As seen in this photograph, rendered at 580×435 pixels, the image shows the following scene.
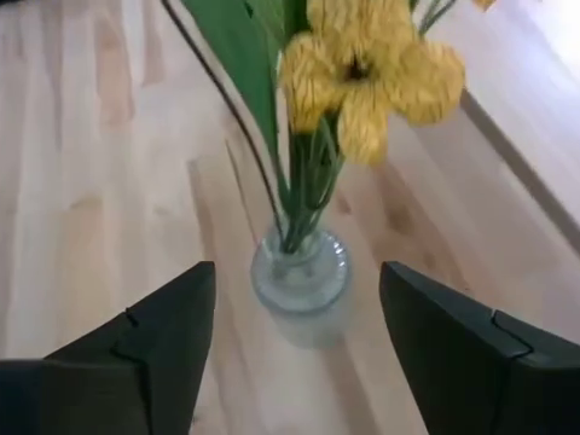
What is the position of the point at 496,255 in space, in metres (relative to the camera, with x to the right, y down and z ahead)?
(0.161, 0.030, 0.316)

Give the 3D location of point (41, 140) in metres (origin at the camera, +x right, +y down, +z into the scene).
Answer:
(-0.277, -0.086, 0.423)

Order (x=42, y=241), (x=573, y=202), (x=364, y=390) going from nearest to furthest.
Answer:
(x=573, y=202), (x=364, y=390), (x=42, y=241)

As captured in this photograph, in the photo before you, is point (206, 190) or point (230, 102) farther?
point (230, 102)

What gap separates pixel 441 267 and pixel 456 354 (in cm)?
25.6

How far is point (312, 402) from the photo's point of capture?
27.6cm

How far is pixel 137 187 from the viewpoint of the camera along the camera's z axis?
1.244 feet

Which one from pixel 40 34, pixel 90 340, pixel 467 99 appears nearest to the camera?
pixel 90 340

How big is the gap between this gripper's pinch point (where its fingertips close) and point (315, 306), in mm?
112

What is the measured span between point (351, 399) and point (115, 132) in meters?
0.350

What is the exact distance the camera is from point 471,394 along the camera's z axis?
0.232ft

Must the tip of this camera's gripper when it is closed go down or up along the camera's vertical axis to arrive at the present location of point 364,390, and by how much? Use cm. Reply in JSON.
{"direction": "down", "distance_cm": 10.3}

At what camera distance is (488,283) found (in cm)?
30.6

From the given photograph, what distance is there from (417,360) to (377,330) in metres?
0.217

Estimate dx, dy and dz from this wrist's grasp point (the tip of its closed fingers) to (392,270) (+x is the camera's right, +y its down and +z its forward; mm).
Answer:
(21, -4, -7)

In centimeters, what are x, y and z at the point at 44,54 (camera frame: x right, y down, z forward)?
(-32.5, -21.5, 49.9)

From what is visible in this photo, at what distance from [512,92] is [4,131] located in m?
0.504

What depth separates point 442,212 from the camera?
0.338m

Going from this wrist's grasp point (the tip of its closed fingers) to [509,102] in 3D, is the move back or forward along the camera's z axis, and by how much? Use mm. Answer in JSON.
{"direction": "forward", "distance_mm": 91}

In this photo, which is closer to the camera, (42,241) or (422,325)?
(422,325)

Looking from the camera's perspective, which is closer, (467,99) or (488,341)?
(488,341)

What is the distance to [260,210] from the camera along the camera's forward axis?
0.355 metres

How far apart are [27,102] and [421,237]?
47.1 centimetres

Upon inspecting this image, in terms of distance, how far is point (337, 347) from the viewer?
0.292 metres

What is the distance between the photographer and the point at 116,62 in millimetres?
476

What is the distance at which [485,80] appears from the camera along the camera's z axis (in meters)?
0.209

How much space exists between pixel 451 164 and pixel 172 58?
0.340 metres
